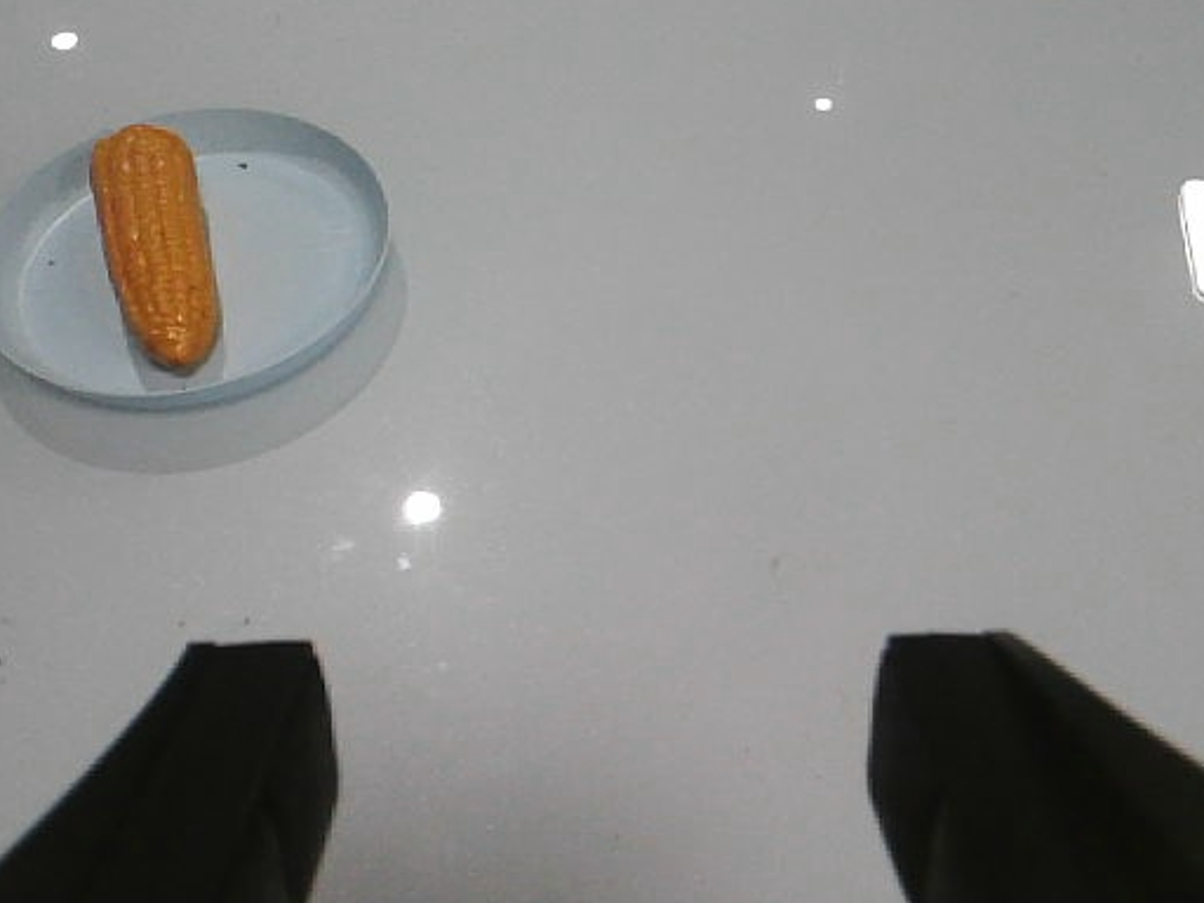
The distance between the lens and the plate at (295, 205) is 56.2 cm.
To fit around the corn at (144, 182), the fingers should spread 4.2 cm.
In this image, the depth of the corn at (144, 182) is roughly 51.0 cm.
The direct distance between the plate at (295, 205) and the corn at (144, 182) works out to 7.4 cm.
